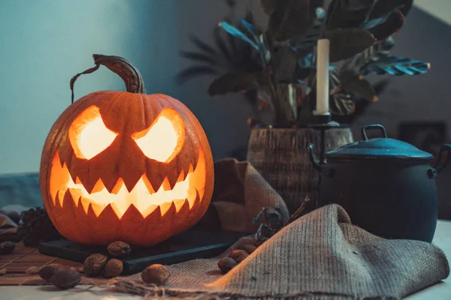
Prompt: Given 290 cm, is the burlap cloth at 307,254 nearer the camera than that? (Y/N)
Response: Y

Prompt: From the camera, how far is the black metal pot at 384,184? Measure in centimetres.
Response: 130 cm

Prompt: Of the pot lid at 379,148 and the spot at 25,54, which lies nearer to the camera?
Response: the pot lid at 379,148

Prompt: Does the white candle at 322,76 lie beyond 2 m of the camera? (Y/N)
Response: N

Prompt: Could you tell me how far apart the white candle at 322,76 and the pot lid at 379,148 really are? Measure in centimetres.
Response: 34 cm

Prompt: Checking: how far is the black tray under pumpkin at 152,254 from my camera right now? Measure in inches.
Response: 50 in

